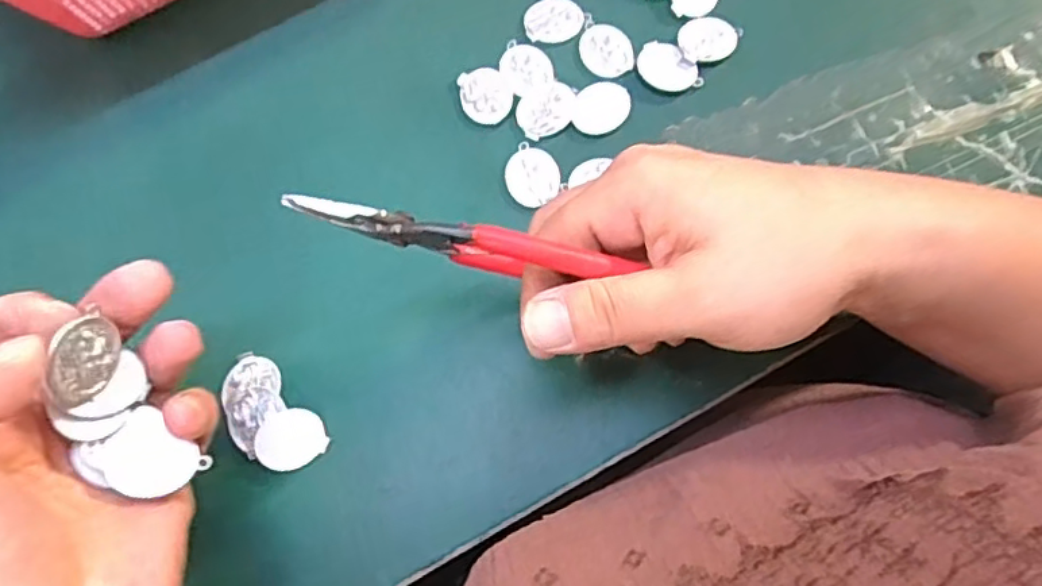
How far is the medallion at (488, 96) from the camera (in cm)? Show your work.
Endpoints: (484, 67), (484, 126)
True size ≈ 2.4 cm
Apparent size = 126 - 67 = 59 px
Focal length ≈ 750 px
Depth = focal length * true size / apparent size = 750 * 2.4 / 59 = 30.5 cm
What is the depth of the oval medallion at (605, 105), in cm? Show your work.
Endpoints: (572, 108), (631, 108)
True size ≈ 2.4 cm
Apparent size = 631 - 572 = 59 px
Depth = focal length * true size / apparent size = 750 * 2.4 / 59 = 30.5 cm
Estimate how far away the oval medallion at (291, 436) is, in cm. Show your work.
Endpoints: (253, 440), (330, 440)
True size ≈ 2.8 cm
Apparent size = 330 - 253 = 77 px
Depth = focal length * true size / apparent size = 750 * 2.8 / 77 = 27.3 cm
